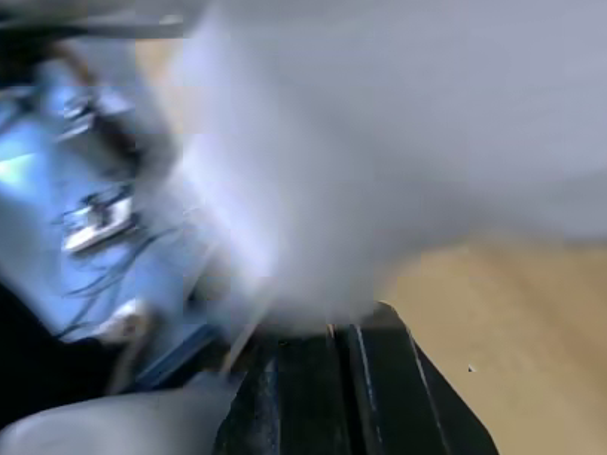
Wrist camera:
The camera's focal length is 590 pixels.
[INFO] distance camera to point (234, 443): 6.3 centimeters
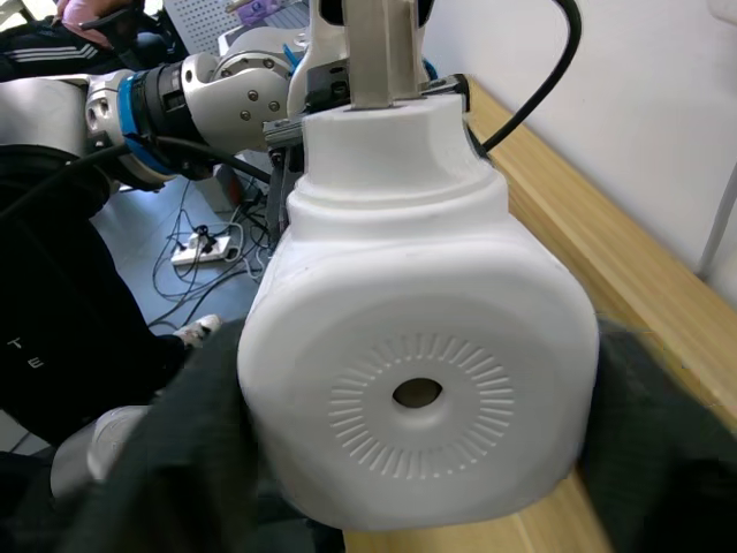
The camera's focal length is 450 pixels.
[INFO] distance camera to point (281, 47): 23.2 centimeters
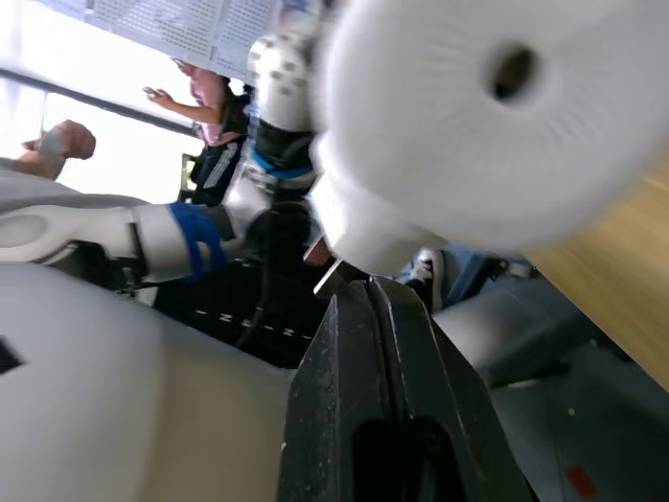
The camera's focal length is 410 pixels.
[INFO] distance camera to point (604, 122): 6.1 centimeters
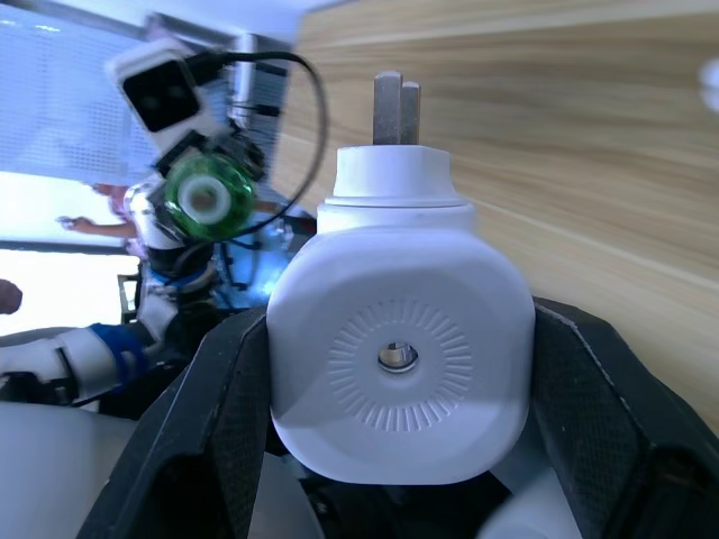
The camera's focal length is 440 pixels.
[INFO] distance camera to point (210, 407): 6.2 centimeters
